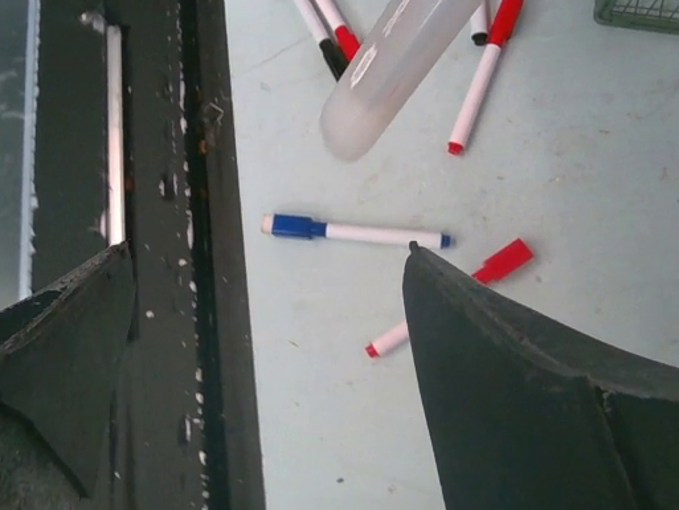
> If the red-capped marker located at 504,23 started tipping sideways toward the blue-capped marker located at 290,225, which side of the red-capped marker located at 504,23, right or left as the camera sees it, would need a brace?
left
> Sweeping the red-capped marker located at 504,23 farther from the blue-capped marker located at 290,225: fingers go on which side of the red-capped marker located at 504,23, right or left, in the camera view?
left
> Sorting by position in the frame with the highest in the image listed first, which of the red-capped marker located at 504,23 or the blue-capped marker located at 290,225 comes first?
the red-capped marker
